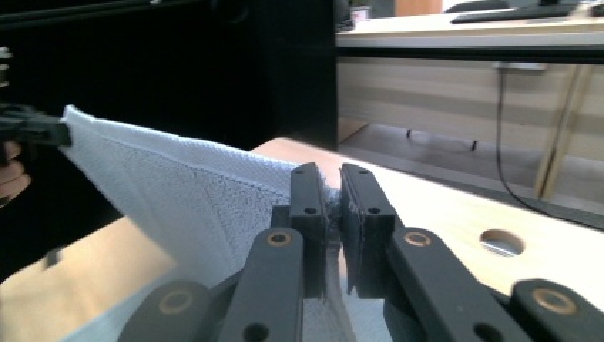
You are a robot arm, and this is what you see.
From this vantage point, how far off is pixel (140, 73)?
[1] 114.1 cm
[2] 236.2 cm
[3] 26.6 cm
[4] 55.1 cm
1

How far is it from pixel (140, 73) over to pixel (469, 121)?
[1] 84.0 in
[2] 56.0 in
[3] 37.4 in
2

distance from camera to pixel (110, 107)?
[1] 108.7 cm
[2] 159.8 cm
1

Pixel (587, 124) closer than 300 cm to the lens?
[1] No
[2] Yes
2

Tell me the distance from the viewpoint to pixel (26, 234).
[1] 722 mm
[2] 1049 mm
2

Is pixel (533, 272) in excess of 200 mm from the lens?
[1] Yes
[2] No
1

